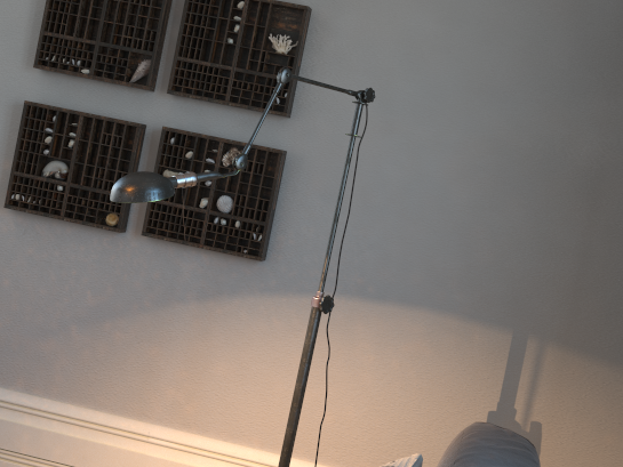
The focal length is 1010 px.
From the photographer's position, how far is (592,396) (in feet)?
11.6

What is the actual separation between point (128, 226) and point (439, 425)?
1.38 meters

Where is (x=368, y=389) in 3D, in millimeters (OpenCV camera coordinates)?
(209, 568, 3701)

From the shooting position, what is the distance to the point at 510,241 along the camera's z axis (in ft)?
11.8

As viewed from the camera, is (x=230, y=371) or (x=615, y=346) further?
(x=230, y=371)

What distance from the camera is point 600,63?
11.7 feet

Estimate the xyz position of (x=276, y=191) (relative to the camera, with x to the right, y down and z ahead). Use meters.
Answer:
(-0.13, -0.16, 3.72)

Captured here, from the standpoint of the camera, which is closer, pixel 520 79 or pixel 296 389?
pixel 296 389

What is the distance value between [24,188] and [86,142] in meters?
0.29

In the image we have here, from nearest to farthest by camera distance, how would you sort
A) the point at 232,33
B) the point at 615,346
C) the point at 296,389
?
the point at 296,389 < the point at 615,346 < the point at 232,33

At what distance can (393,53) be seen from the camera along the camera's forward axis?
12.2ft

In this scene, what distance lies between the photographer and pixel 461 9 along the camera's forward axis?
144 inches

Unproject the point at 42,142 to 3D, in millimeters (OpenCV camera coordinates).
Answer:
(-1005, -346, 3901)

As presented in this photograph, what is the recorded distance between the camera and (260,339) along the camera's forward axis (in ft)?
12.4

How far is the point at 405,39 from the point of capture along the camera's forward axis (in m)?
3.70

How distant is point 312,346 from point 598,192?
1.28 meters

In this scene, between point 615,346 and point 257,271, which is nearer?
point 615,346

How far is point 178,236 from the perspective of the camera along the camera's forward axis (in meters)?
3.80

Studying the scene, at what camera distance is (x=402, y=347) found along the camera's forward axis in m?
3.68

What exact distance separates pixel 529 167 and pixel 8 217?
6.52 ft

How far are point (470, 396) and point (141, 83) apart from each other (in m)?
1.70

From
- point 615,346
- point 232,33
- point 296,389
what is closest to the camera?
point 296,389

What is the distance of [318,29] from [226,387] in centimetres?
137
